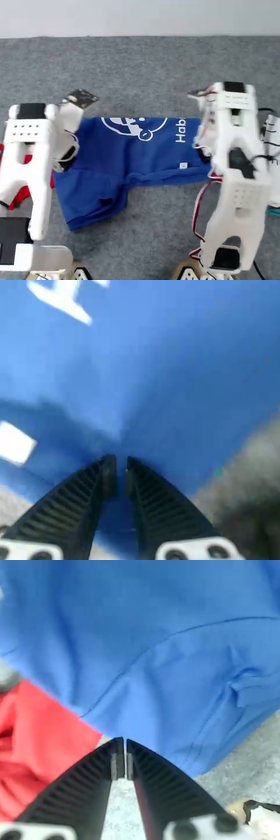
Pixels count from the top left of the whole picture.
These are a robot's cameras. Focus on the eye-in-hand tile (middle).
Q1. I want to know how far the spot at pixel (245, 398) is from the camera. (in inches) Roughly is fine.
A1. Approx. 4 in.

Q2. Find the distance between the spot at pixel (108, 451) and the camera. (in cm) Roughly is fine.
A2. Approx. 14 cm.

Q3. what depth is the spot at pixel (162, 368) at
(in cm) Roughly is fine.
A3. Approx. 11 cm.

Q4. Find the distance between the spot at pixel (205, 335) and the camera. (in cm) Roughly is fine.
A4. Approx. 10 cm.

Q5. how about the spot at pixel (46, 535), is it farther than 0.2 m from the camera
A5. No.

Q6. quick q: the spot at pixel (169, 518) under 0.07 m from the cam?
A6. No.

